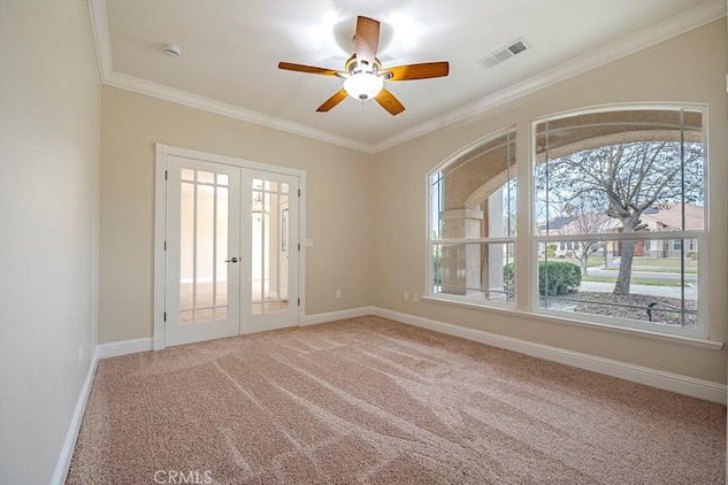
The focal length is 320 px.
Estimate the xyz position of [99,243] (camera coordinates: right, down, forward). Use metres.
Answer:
(-2.51, 0.00, 2.99)

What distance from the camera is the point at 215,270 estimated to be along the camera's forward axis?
3.68m

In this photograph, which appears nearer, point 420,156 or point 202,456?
point 202,456

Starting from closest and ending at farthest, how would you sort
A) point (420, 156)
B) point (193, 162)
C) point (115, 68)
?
point (115, 68) → point (193, 162) → point (420, 156)

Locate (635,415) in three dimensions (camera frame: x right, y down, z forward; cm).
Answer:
(178, 113, 207)

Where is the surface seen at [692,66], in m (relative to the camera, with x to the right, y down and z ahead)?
(2.45, -1.32, 2.36)

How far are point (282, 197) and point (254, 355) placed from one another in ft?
6.78

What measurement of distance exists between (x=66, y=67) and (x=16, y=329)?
1355mm

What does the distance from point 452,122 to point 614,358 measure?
3005 millimetres

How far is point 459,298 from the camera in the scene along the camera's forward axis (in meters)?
4.00

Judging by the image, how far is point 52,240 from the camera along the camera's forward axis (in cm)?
137

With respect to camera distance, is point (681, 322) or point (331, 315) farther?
point (331, 315)

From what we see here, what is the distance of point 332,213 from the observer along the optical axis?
476cm

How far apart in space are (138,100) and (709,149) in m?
4.98

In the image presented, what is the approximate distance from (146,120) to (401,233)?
3372 millimetres

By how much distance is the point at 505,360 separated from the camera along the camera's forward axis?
3.05 m

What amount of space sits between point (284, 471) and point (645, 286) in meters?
3.05

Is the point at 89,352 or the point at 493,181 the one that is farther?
the point at 493,181

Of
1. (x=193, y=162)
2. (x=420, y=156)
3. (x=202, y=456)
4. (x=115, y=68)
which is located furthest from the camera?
(x=420, y=156)

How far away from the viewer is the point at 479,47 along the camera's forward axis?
2693mm

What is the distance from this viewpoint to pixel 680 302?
247cm

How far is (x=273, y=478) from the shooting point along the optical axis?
1502mm

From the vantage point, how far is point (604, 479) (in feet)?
4.97
